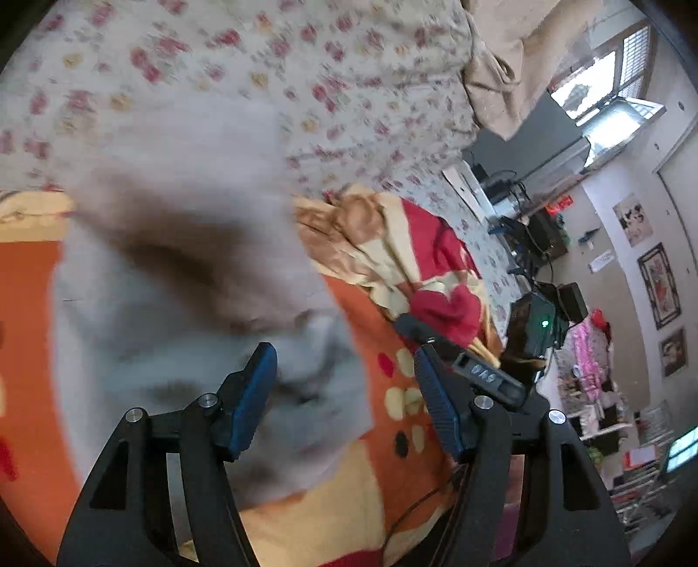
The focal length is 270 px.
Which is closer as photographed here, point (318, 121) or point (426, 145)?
point (318, 121)

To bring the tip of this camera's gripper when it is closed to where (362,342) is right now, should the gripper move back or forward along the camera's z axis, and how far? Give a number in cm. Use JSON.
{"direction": "forward", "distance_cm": 18.3}

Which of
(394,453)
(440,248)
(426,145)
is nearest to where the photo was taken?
(394,453)

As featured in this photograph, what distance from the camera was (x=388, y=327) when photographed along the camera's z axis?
0.362 metres

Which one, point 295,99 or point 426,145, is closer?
point 295,99

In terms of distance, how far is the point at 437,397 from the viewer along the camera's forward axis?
8.8 cm

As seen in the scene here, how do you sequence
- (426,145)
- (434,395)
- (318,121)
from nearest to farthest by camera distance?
(434,395)
(318,121)
(426,145)

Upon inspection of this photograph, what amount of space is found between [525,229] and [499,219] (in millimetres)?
76

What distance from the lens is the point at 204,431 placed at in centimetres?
6.1

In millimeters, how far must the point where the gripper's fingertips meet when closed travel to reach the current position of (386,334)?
229

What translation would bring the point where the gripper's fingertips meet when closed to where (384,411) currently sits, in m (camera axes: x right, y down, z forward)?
(0.044, 0.106, 0.146)

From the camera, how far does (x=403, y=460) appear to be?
0.257m

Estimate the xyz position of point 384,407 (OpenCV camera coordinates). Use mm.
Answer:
(44, 136, 280)

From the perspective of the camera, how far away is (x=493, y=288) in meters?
0.461

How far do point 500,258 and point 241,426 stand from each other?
0.626m

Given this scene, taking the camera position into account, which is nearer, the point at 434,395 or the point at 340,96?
the point at 434,395

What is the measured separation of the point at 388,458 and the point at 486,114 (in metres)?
0.755

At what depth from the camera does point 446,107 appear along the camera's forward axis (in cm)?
47.1

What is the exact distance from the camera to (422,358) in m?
0.111

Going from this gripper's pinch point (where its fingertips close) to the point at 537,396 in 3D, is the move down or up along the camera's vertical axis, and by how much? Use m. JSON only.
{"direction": "down", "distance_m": 0.062}

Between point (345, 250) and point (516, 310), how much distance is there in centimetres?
25.3

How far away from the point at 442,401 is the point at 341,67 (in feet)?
1.454

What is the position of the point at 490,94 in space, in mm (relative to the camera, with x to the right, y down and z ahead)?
(371, -490, 481)

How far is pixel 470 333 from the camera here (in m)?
0.358

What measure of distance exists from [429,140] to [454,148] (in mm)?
157

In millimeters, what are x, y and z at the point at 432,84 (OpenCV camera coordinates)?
(178, -412, 414)

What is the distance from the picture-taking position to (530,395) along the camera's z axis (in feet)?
0.588
